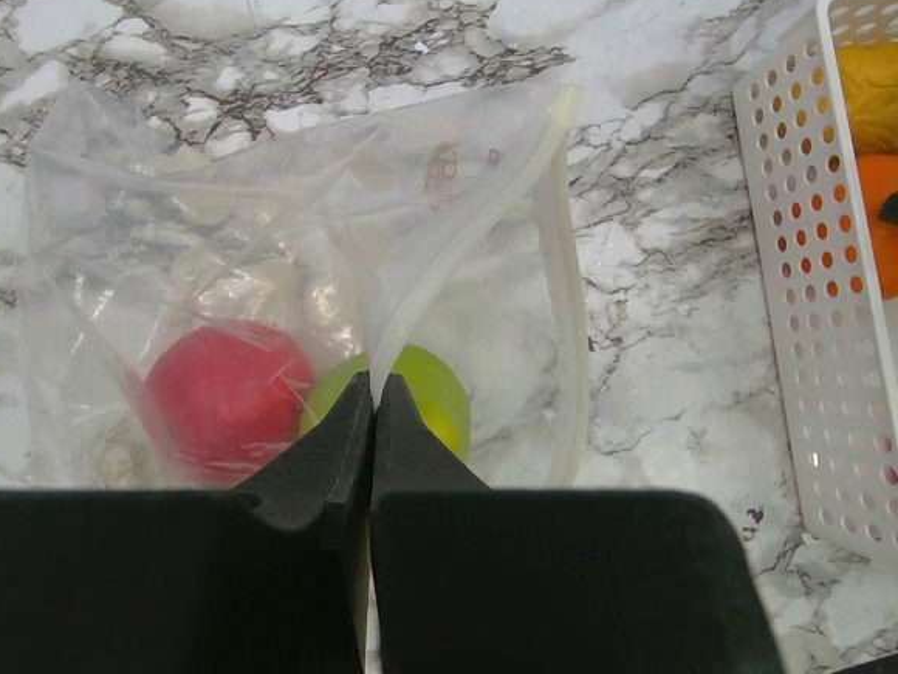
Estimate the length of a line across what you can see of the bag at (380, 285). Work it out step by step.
Actual size ≈ 30.5 cm
Edge pixels: (19, 286), (579, 285)
Size in the image = √((579 − 19)² + (286 − 285)²) = 560 px
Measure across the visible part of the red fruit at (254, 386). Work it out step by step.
Actual size ≈ 6.5 cm
Edge pixels: (168, 430), (307, 360)
Size in the image = √((307 − 168)² + (430 − 360)²) = 156 px
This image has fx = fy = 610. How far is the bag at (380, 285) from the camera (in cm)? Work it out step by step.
Depth = focal length × actual size / size in the image = 610 × 30.5 / 560 = 33.2 cm
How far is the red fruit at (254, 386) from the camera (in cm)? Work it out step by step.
Depth = focal length × actual size / size in the image = 610 × 6.5 / 156 = 25.4 cm
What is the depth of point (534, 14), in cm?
36.3
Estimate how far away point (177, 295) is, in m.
0.326
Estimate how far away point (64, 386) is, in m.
0.316
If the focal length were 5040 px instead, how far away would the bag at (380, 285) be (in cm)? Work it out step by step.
Depth = focal length × actual size / size in the image = 5040 × 30.5 / 560 = 274.5 cm
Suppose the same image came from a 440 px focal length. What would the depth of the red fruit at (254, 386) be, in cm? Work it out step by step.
Depth = focal length × actual size / size in the image = 440 × 6.5 / 156 = 18.3 cm
